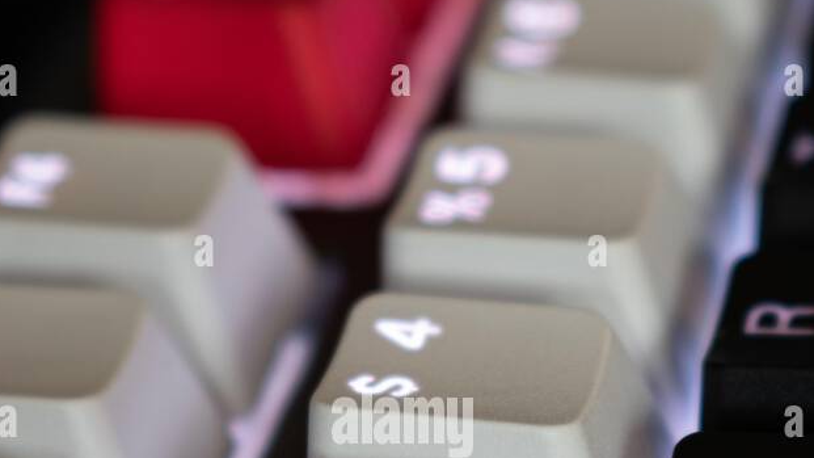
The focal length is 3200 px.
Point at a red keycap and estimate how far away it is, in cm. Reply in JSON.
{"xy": [251, 38], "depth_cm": 17.4}
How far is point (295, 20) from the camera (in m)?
0.173
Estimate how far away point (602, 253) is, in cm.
16.0
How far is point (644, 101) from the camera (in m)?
0.171
